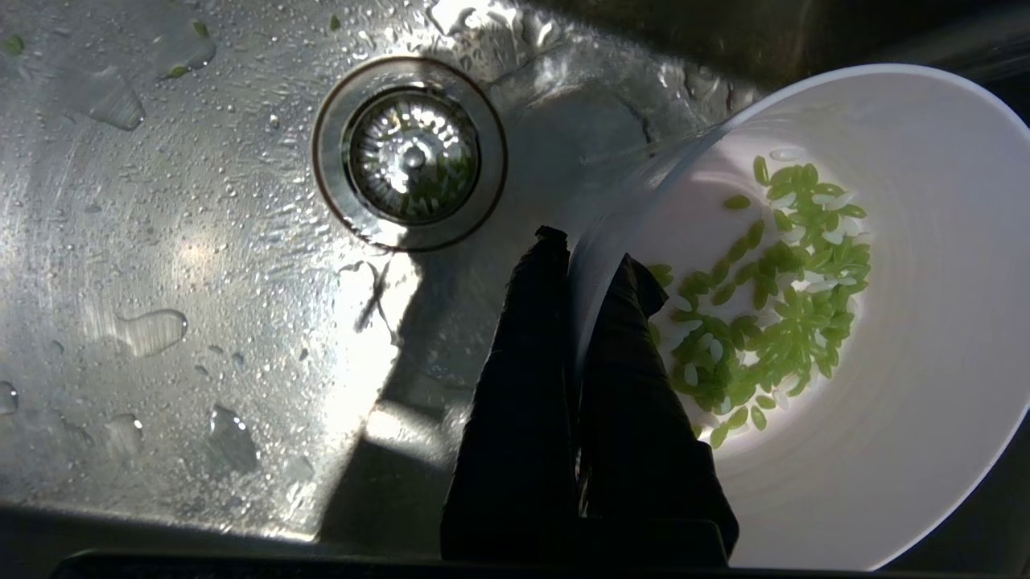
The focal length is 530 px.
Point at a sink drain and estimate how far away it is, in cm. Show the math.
Position in the image: (409, 153)
Edge pixels: (313, 154), (505, 154)
Size in the image = 505 - 313 = 192 px
Real size ≈ 12.0 cm
Distance = focal length * real size / size in the image = 530 * 12.0 / 192 = 33.1 cm
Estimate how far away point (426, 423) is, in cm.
35.9
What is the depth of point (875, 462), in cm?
15.1
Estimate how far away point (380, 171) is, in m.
0.332
